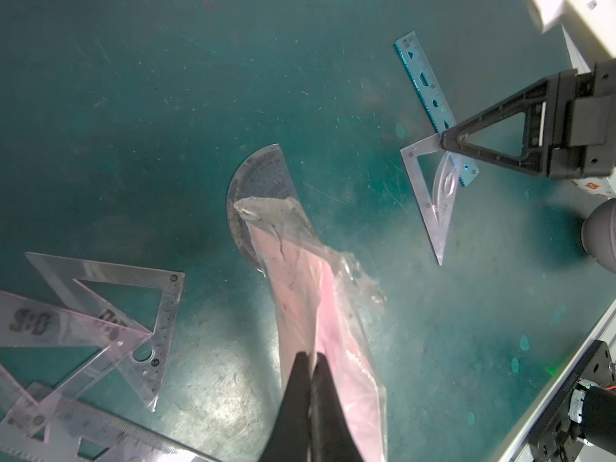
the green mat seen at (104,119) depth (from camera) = 15.5 cm.
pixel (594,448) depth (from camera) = 32.3 cm.
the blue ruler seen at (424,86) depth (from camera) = 26.0 cm.
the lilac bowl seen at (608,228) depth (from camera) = 32.6 cm.
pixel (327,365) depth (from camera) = 8.6 cm.
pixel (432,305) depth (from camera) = 25.2 cm.
